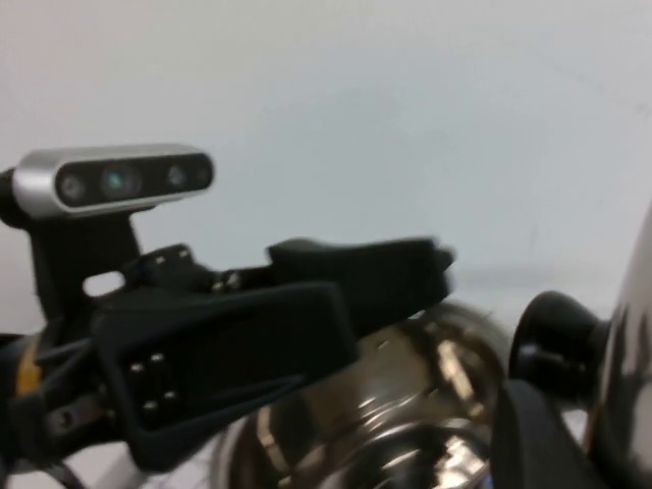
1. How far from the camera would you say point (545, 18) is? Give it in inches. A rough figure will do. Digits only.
17
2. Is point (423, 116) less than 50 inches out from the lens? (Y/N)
Y.
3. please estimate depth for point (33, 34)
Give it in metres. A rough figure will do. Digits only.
0.67
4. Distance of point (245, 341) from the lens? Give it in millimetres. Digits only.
153
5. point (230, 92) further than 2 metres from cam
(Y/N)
N.
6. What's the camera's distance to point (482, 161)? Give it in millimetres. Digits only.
553
